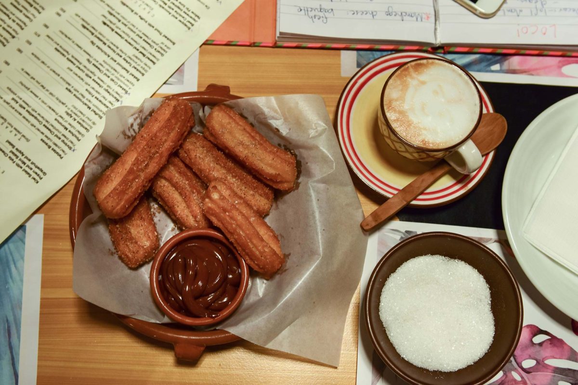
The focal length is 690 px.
Hey, how wide's the brown ceramic bowl at (158, 269) in inches?
Answer: 3.3 inches.
Please, the length of the wooden spoon at (426, 179) in inches?
Answer: 6.4 inches.
I need the width of the white parchment paper at (292, 214). Report lengths in inches.
Answer: 10.0 inches.
